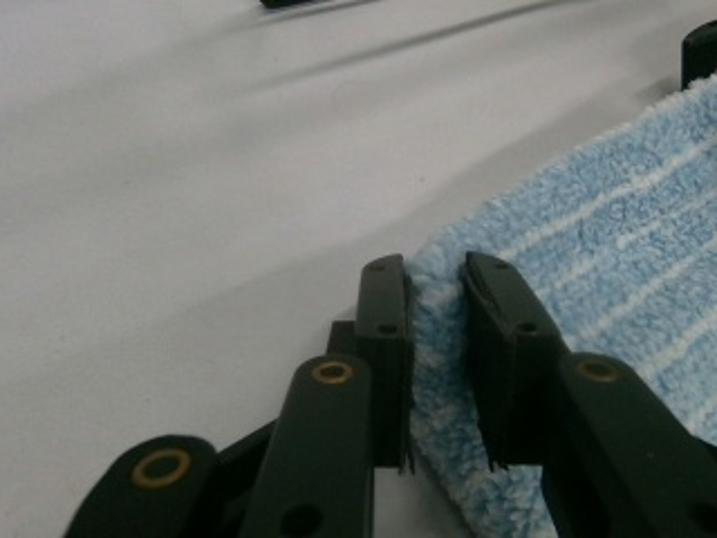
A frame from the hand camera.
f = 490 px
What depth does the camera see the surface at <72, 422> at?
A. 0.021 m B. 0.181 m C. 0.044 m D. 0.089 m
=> D.
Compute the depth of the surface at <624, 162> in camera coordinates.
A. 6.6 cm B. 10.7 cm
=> B.
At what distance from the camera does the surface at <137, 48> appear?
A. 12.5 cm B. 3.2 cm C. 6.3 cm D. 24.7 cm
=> A.
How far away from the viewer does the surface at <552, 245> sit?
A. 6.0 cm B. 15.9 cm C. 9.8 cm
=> C.
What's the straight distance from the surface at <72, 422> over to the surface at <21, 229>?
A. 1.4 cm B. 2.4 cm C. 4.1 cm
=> C.
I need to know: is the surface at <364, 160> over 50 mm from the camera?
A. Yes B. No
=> A.
